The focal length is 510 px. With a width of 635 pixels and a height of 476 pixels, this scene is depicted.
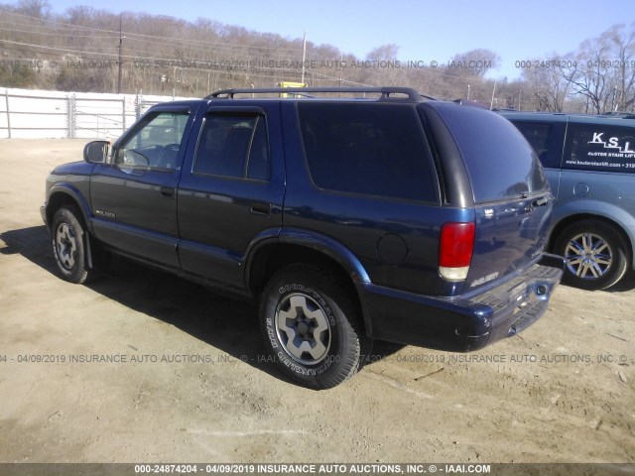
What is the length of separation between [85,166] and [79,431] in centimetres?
289

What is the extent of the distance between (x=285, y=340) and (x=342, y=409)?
0.62 meters

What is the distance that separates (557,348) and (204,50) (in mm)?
72665

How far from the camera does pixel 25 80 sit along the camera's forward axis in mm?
57531

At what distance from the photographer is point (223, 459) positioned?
2.77 m

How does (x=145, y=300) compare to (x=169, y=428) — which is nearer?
(x=169, y=428)

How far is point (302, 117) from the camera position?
341cm

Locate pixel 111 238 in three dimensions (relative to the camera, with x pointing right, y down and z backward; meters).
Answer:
(-1.90, 0.00, -4.71)

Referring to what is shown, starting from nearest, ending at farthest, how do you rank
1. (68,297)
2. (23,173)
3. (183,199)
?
(183,199) < (68,297) < (23,173)

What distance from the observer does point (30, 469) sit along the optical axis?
8.66ft

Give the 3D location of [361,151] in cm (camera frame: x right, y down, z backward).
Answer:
(27, -53, -308)

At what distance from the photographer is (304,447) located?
2.89m

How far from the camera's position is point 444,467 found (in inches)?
108

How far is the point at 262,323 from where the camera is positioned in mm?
3641

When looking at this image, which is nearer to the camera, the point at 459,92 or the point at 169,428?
the point at 169,428

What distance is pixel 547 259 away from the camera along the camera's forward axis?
3918 millimetres

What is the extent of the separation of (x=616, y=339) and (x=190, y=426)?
12.0 feet

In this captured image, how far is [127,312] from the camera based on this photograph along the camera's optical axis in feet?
15.1

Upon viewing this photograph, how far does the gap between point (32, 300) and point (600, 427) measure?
475cm

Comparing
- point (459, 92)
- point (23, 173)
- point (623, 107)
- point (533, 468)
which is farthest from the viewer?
point (459, 92)

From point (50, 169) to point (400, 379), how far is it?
41.4 feet

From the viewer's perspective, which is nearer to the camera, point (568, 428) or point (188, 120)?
point (568, 428)

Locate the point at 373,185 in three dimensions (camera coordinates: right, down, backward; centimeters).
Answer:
(33, -31, -299)
